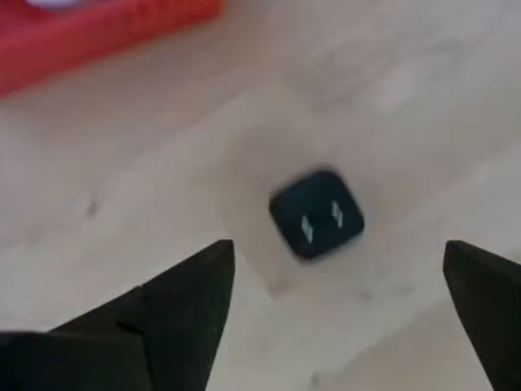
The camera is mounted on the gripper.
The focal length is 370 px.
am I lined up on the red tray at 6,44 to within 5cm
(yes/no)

No

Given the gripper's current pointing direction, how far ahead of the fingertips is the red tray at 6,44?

About 0.04m

